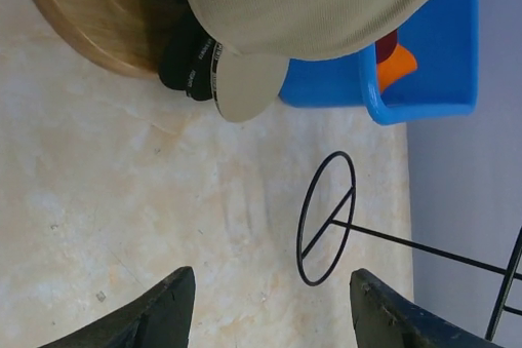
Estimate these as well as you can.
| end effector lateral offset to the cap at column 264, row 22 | Left by 0.5 cm |
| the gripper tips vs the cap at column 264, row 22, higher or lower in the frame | Lower |
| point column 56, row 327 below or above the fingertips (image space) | Below |
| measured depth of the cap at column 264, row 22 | 17.5 cm |
